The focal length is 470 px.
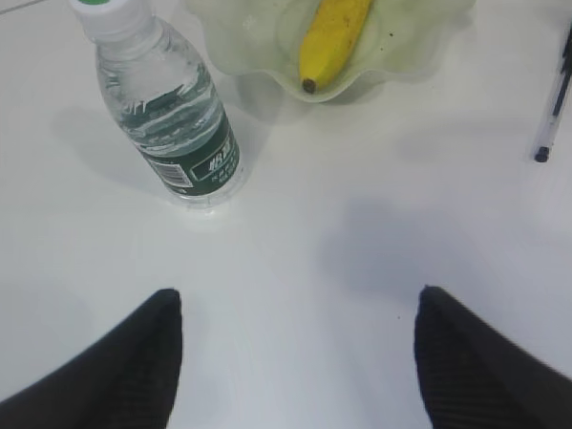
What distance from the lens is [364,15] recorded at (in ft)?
1.240

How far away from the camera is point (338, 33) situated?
354 mm

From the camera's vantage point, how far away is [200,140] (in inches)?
10.68

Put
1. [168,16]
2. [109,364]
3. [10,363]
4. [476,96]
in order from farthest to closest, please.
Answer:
[168,16], [476,96], [10,363], [109,364]

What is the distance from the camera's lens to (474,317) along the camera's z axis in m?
0.101

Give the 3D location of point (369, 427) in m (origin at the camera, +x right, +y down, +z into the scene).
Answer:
(0.048, 0.124, 0.280)

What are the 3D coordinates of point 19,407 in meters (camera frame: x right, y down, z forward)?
(-0.039, 0.028, 0.071)

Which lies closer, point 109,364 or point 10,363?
point 109,364

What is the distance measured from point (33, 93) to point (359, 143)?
0.932ft

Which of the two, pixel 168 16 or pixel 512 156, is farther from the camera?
pixel 168 16

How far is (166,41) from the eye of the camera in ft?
0.734

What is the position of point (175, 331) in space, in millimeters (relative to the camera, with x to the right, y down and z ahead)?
(-26, 28, 113)

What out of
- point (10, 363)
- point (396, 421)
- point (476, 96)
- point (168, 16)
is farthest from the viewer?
point (168, 16)

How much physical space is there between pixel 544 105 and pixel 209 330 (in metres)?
0.296

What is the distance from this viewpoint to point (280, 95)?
15.04 inches

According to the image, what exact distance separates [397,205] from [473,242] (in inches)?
2.17

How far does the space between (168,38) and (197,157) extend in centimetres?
7.5

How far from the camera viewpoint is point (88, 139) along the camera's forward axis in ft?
1.257

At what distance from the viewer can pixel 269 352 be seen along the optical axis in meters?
0.302

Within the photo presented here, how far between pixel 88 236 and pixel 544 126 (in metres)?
0.347

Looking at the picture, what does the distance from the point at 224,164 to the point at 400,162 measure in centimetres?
13.1

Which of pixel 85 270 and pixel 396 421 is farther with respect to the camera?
pixel 85 270

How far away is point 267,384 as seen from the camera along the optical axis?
295 mm
